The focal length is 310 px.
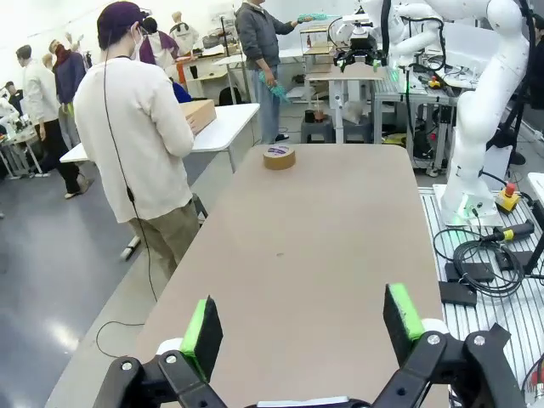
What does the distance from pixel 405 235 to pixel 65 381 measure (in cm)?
185.4

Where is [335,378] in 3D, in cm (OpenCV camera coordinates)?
(10.9, 28.6, 45.5)

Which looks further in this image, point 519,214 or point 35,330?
point 35,330

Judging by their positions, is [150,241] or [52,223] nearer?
[150,241]

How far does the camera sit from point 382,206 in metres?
0.802

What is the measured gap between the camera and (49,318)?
166.9 centimetres

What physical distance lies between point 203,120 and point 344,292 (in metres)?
1.165

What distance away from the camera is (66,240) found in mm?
2376

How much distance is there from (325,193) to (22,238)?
3221 millimetres

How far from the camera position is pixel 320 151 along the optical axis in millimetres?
1097

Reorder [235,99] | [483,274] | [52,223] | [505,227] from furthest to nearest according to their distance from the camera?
[235,99]
[52,223]
[505,227]
[483,274]

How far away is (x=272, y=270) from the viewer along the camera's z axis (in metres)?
0.674

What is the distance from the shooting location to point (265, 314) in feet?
1.913

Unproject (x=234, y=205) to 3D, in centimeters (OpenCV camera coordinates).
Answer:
(-10.5, -0.8, 90.0)

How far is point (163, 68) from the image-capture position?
421.9 centimetres

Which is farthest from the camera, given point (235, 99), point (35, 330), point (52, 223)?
point (235, 99)

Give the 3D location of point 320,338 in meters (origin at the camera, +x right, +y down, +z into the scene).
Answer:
(0.093, 0.238, 0.524)

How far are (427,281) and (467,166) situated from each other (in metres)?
0.464

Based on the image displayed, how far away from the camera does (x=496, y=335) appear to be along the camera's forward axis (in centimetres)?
55.1

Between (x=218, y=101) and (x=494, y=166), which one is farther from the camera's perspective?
(x=218, y=101)

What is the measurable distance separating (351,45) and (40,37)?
5064 mm

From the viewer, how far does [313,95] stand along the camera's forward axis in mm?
4039

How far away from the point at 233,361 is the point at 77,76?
2.952 m
